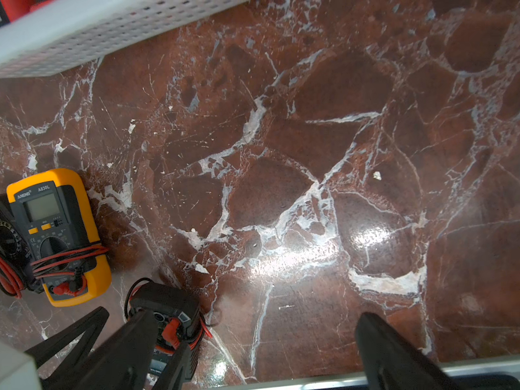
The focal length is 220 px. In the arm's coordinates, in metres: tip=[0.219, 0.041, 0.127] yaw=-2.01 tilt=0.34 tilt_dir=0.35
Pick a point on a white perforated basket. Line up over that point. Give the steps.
White perforated basket: at (76, 30)
Spot straight below the gripper: (287, 222)
Error right in the image ≈ -0.099 m
Error up in the image ≈ 0.121 m
Image right, in the arm's axes = (cos(yaw), sin(yaw)) = (cos(-2.01), sin(-2.01)) = (-0.425, -0.905)
Image up, in the arm's axes = (-sin(yaw), cos(yaw)) = (0.905, -0.425)
Move = error right · image right + error up · image up = -0.099 · (-0.425, -0.905) + 0.121 · (0.905, -0.425) = (0.152, 0.038) m
New position = tip + move = (0.219, 0.041) + (0.152, 0.038) = (0.371, 0.079) m
Distance to move = √(0.152² + 0.038²) = 0.157 m
Already lined up (within 0.02 m)? 0.157 ≥ 0.02, so no
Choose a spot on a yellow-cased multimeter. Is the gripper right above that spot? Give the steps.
Yellow-cased multimeter: at (48, 198)
Spot straight below the gripper: (287, 222)
Error right in the image ≈ -0.255 m
Error up in the image ≈ 0.014 m
Image right, in the arm's axes = (cos(yaw), sin(yaw)) = (cos(-2.01), sin(-2.01)) = (-0.425, -0.905)
Image up, in the arm's axes = (-sin(yaw), cos(yaw)) = (0.905, -0.425)
Move = error right · image right + error up · image up = -0.255 · (-0.425, -0.905) + 0.014 · (0.905, -0.425) = (0.121, 0.225) m
New position = tip + move = (0.219, 0.041) + (0.121, 0.225) = (0.340, 0.266) m
Distance to move = √(0.121² + 0.225²) = 0.255 m
Lined up (within 0.02 m)? 0.255 ≥ 0.02, so no
